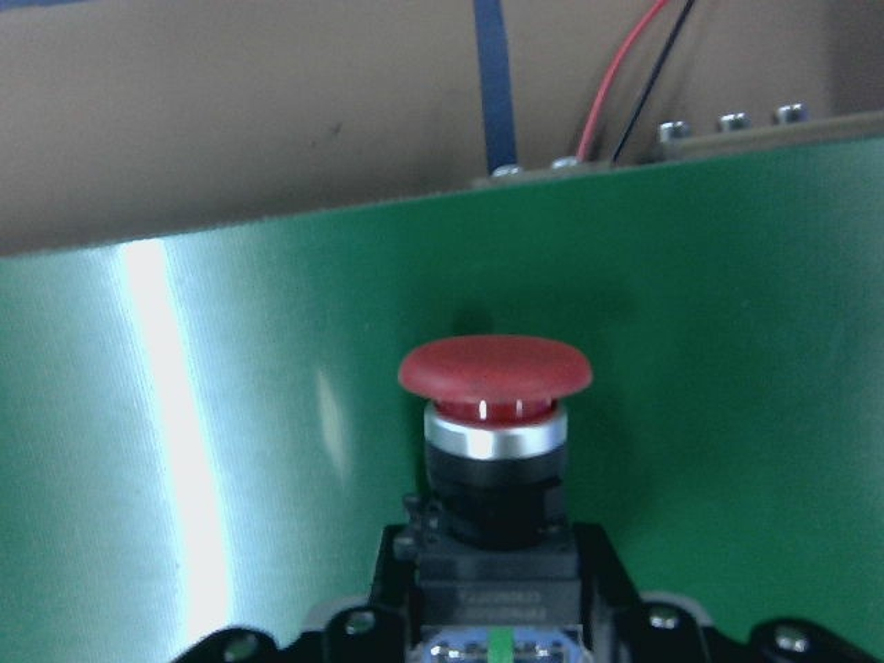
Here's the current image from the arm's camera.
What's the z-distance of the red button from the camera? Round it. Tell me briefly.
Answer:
Somewhere near 14 cm.
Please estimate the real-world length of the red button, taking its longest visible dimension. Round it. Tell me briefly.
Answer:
Estimated 4 cm.
